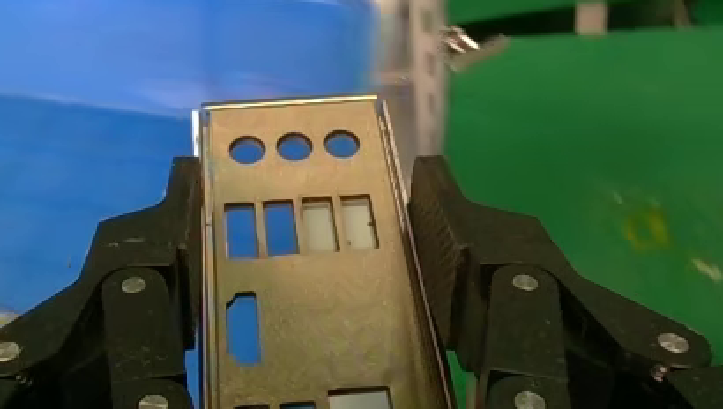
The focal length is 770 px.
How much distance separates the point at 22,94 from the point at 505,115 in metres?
0.517

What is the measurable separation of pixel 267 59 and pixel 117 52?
0.222 ft

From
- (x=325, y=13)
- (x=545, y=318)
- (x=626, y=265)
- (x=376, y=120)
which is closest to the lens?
(x=545, y=318)

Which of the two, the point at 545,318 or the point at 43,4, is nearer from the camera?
the point at 545,318

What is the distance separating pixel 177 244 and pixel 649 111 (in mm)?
683

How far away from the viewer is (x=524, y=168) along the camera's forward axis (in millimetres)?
707

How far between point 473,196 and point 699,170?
0.606 feet

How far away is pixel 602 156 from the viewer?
27.87 inches

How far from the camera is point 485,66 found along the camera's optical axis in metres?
0.828

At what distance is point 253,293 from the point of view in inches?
6.02

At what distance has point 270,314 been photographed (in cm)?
15.0

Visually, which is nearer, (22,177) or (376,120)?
(376,120)

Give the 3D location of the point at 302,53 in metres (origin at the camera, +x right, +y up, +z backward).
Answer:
(-0.025, 0.062, -0.310)

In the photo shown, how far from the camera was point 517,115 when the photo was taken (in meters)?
0.762

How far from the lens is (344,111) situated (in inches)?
7.19

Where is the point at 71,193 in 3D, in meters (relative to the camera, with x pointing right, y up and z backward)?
(-0.119, 0.004, -0.303)

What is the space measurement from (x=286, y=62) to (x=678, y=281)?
1.321 feet

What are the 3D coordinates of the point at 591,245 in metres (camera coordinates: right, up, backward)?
(0.177, -0.032, -0.634)

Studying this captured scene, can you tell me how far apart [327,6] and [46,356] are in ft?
0.702

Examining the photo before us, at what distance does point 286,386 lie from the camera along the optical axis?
14.1cm

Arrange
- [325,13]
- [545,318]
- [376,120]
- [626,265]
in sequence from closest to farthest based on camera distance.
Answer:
[545,318] → [376,120] → [325,13] → [626,265]

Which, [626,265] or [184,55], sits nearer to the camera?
[184,55]

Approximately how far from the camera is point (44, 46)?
1.063 ft
